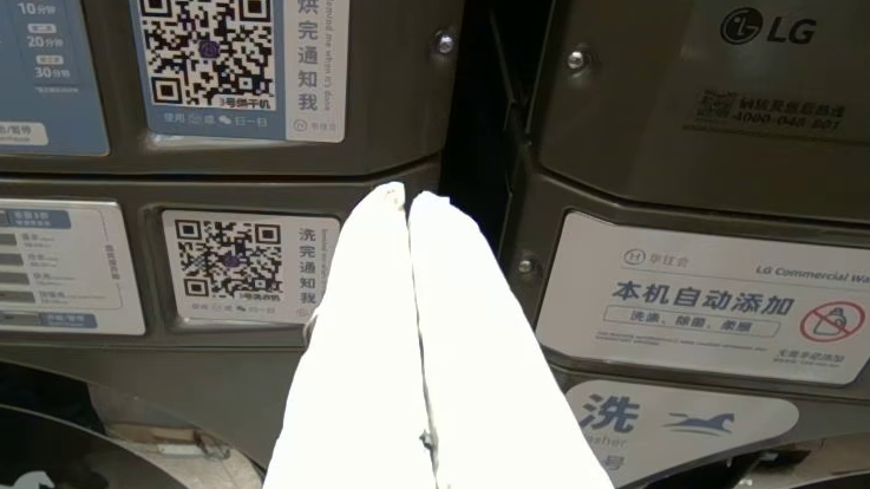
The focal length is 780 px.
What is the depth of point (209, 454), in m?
0.588
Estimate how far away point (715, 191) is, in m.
0.391
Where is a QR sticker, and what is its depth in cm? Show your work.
Pixel: (207, 21)
Edge pixels: (144, 44), (274, 49)
Size in the image = sqrt((274 - 144)**2 + (49 - 44)**2) = 130 px
Real size ~ 6.0 cm
Distance = focal length * real size / size in the image = 780 * 6.0 / 130 = 36.0 cm
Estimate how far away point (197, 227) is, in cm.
43.4
